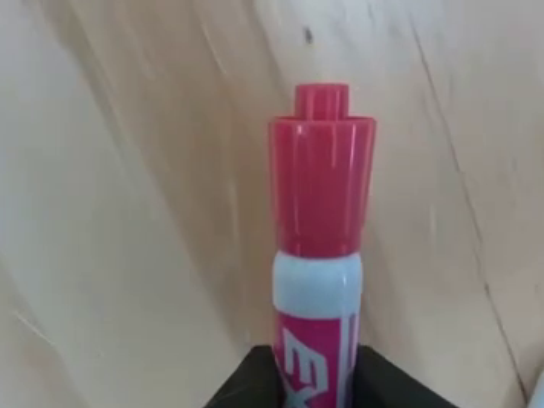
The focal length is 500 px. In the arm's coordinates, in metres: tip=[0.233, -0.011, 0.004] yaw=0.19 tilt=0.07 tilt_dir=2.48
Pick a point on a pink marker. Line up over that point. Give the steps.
Pink marker: pixel (321, 139)
Where the gripper would land: (312, 361)
Error right in the picture ≈ -0.001 m
Error up in the picture ≈ 0.048 m
Picture right, in the arm's axes = (cos(yaw), sin(yaw)) = (cos(0.19), sin(0.19)) = (0.982, 0.189)
Picture up, in the arm's axes = (-sin(yaw), cos(yaw)) = (-0.189, 0.982)
Move = error right · picture right + error up · picture up = -0.001 · (0.982, 0.189) + 0.048 · (-0.189, 0.982) = (-0.010, 0.047) m
Goal = tip + move = (0.233, -0.011) + (-0.010, 0.047) = (0.223, 0.036) m
Distance to move = √((-0.010)² + 0.047²) = 0.048 m
Already lined up (within 0.02 m)? 0.048 ≥ 0.02, so no
